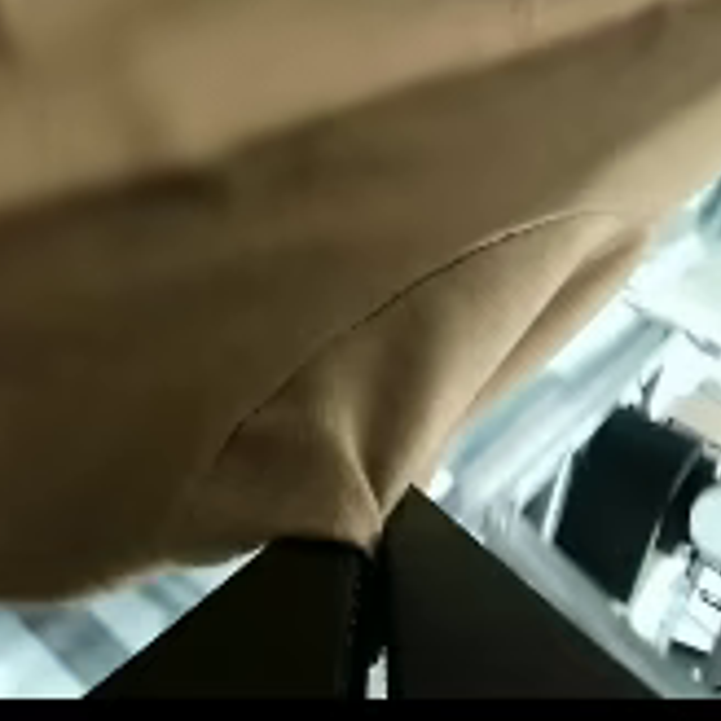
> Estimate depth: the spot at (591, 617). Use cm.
Approximately 59.5 cm.
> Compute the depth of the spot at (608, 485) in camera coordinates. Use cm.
It's about 76.7 cm away.
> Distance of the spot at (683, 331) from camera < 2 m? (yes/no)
Yes
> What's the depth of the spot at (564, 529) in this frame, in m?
I'd estimate 0.798 m.
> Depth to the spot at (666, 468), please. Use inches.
Roughly 29.6 in.
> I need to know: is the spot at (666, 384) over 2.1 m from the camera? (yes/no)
No
